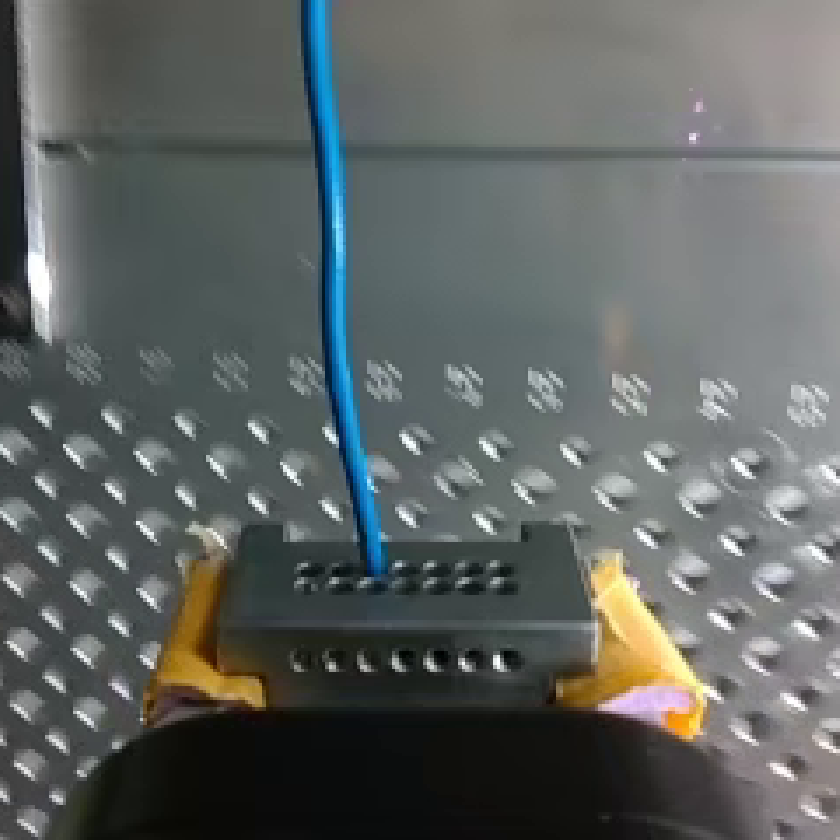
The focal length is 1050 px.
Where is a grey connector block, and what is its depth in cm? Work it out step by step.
Location: (460, 631)
Opposite edges: (218, 616), (593, 616)
Apparent size = 593 - 218 = 375 px
Physical size ≈ 4.0 cm
Depth = focal length * physical size / apparent size = 1050 * 4.0 / 375 = 11.2 cm
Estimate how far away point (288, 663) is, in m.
0.11
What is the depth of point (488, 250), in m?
0.25
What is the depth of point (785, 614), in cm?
26.0
